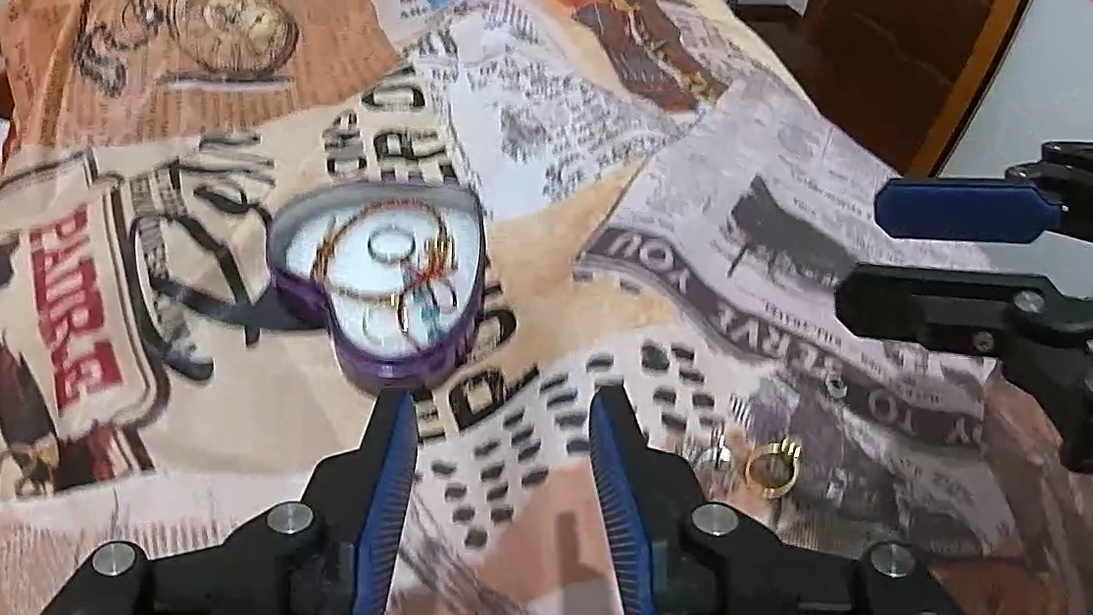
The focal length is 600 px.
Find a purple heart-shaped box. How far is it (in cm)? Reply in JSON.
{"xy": [397, 358], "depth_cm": 23.0}
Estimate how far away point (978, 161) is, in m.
1.004
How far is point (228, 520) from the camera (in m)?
0.189
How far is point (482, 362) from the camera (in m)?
0.258
